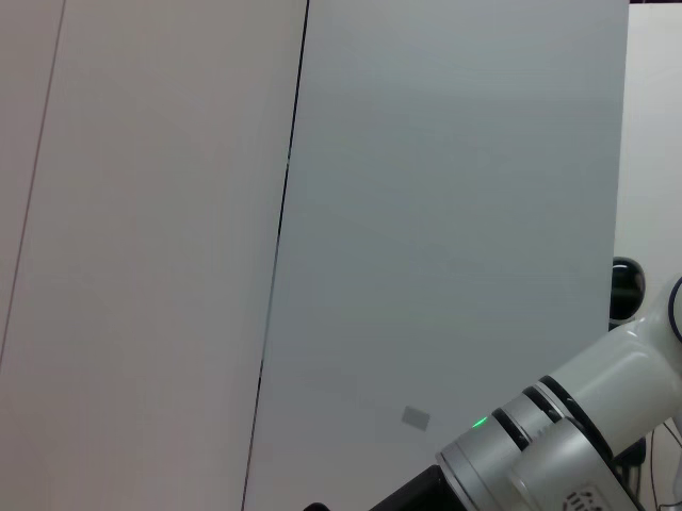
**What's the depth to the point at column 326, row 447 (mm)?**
Approx. 778 millimetres.

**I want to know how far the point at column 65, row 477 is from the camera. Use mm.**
Approx. 504 millimetres.

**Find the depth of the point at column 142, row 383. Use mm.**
Approx. 589 millimetres.

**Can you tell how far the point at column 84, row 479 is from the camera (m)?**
Approx. 0.524 metres.

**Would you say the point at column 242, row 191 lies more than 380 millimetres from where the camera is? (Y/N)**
Y.

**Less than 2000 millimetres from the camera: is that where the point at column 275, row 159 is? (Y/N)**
Y.

